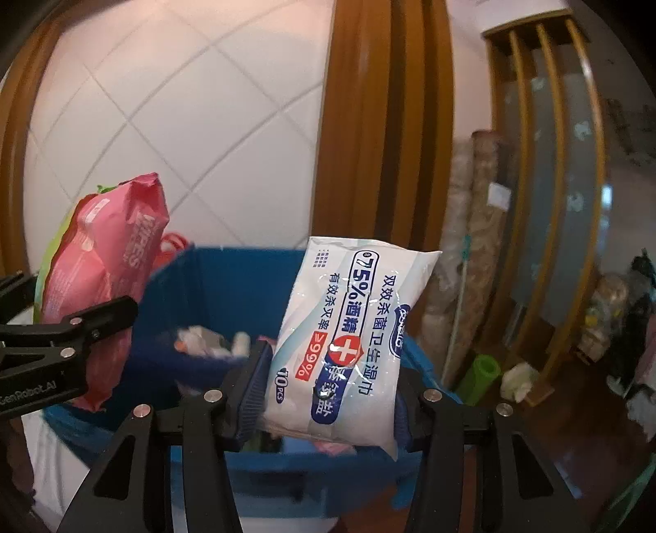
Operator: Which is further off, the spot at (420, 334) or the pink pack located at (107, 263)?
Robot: In this photo, of the spot at (420, 334) and the pink pack located at (107, 263), the more distant one is the spot at (420, 334).
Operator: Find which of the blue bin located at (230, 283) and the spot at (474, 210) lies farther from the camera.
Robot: Given the blue bin located at (230, 283) and the spot at (474, 210), the farther one from the lens is the spot at (474, 210).
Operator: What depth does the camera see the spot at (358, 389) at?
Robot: The spot at (358, 389) sits 86 millimeters from the camera.
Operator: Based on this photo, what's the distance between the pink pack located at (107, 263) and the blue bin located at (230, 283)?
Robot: The distance of the pink pack located at (107, 263) from the blue bin located at (230, 283) is about 564 millimeters.
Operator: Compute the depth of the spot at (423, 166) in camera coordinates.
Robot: The distance from the camera to the spot at (423, 166) is 762 millimeters.
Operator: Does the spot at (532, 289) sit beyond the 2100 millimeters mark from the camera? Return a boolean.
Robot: false
